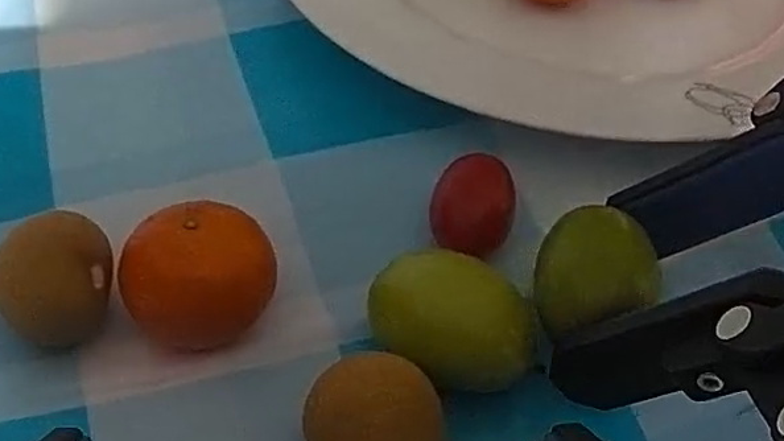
Input: For the orange fruit located at [198, 264], is its width over 2 centimeters?
Output: Yep
Input: Which is farther out, the brown round fruit located at [52, 271] or the white plate?
Output: The white plate
